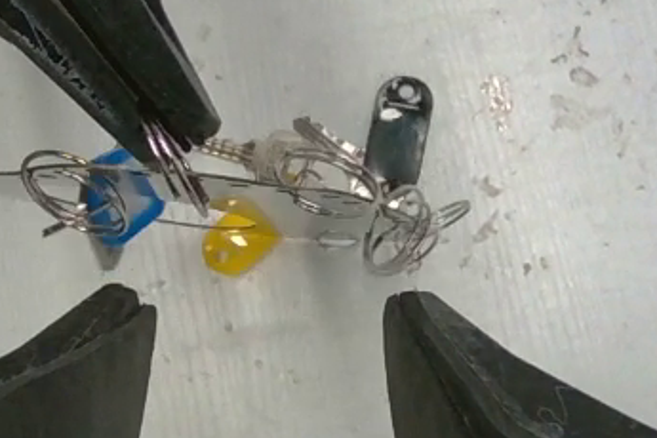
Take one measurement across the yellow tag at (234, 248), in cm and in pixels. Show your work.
Real size ≈ 2.8 cm
Edges: (219, 272), (259, 212)
Size in the image = √((259 - 219)² + (272 - 212)²) = 72 px
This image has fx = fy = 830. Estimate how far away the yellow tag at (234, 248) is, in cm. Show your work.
Depth = focal length · real size / size in the image = 830 · 2.8 / 72 = 32.3 cm
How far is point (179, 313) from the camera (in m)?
0.327
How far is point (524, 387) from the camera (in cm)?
9.6
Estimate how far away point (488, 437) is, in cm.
8.3
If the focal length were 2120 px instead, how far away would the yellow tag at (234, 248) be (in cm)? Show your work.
Depth = focal length · real size / size in the image = 2120 · 2.8 / 72 = 82.4 cm
